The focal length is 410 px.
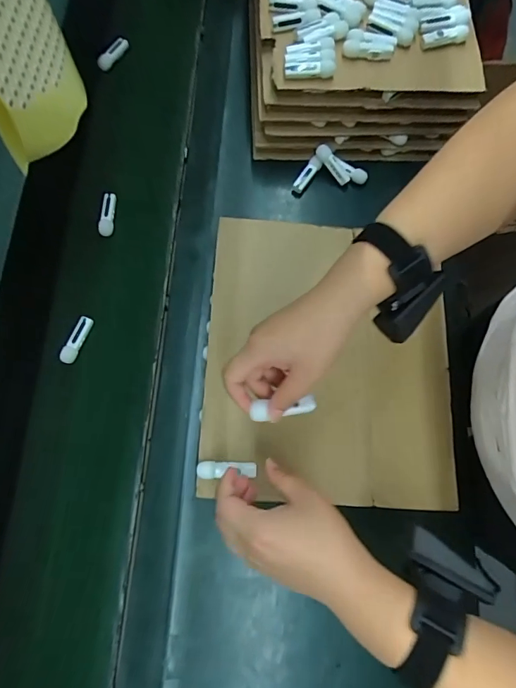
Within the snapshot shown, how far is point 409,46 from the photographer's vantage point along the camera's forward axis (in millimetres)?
550

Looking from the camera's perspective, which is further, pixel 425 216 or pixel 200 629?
pixel 200 629

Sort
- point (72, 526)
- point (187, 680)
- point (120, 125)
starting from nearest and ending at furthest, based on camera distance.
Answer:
point (187, 680)
point (72, 526)
point (120, 125)

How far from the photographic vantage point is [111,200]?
59.8 cm

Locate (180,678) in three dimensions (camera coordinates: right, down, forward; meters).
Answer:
(-0.085, 0.365, 0.449)

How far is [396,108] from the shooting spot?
56.5 cm

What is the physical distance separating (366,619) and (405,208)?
30.0 centimetres

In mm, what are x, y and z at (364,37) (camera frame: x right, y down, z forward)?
(139, -399, 533)

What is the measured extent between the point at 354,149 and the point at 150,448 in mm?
520

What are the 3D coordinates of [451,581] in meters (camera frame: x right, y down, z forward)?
(0.146, 0.179, 0.310)

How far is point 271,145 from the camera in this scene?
603 mm

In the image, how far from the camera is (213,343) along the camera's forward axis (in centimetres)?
51.0

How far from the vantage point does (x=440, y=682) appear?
0.877 ft

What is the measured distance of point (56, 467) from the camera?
565 millimetres

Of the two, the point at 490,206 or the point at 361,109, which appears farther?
the point at 361,109

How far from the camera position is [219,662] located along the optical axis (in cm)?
45.7

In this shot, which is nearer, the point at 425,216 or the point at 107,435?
the point at 425,216

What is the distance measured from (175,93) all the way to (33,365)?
546 mm

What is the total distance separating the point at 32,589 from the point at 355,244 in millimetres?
537

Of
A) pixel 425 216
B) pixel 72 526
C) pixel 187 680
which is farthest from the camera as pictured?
pixel 72 526

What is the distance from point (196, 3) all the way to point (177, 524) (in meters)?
0.873

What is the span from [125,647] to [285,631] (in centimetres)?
17.6

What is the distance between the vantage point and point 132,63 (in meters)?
0.699
